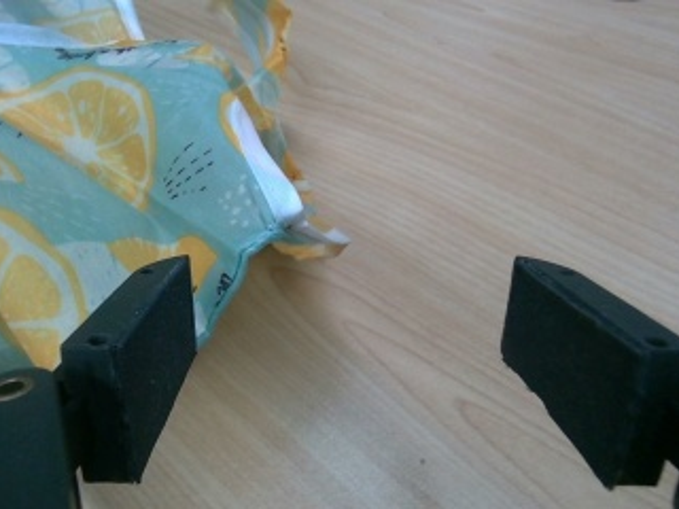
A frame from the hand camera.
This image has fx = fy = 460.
The surface at [453, 469] is at a depth of 0.149 meters.
The real-world distance between the surface at [115, 414] and the surface at [306, 353] is approximately 0.110 meters.
Relative to the camera, the surface at [516, 234] sits at a depth of 0.213 meters.
Of the surface at [601, 73] and the surface at [306, 353], the lower depth value goes to the surface at [306, 353].
The depth at the surface at [198, 401] is 0.159 meters.
Along the camera's viewing axis, the surface at [149, 412] is 0.074 meters out.
